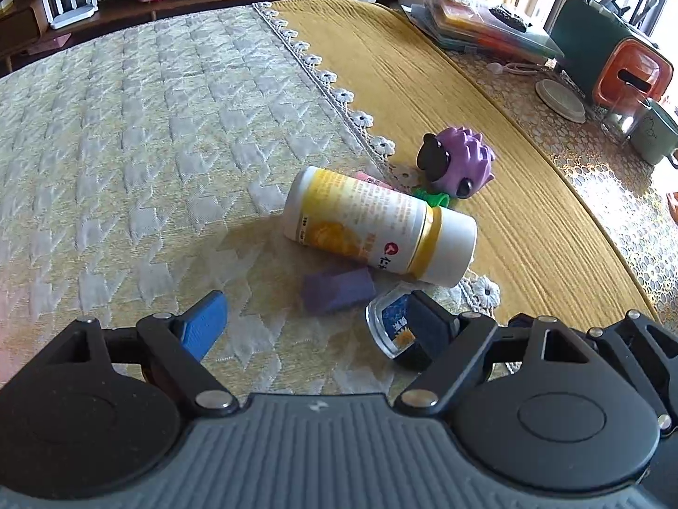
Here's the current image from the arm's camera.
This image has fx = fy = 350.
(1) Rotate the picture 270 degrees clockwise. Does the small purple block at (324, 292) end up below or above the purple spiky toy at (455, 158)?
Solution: below
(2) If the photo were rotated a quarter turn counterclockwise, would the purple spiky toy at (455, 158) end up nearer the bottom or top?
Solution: top
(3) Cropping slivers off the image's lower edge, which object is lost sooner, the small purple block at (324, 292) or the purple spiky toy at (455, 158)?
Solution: the small purple block
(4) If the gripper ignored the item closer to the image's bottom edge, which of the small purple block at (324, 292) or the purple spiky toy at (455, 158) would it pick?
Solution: the purple spiky toy
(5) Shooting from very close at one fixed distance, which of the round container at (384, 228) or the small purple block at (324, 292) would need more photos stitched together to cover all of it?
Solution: the round container
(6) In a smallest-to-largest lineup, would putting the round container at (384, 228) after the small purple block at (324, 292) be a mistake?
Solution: no
